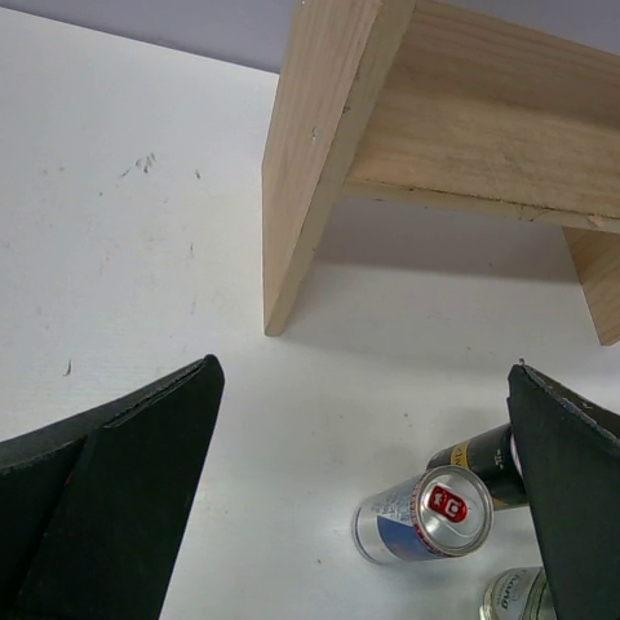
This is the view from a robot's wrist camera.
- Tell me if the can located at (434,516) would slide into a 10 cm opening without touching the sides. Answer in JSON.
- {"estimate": true}
